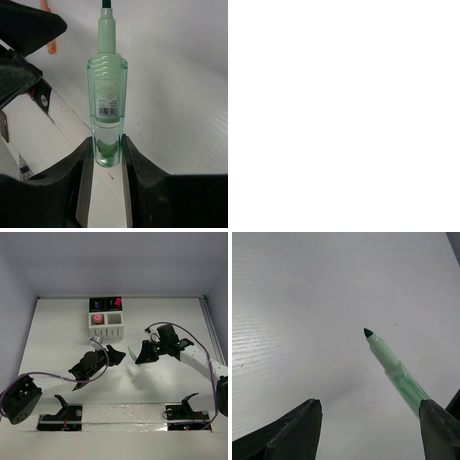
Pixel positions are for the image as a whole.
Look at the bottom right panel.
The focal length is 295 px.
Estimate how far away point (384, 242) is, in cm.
45.4
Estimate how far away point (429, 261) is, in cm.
54.6
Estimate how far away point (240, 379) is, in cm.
23.9
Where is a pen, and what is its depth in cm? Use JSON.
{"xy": [394, 368], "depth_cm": 18.8}
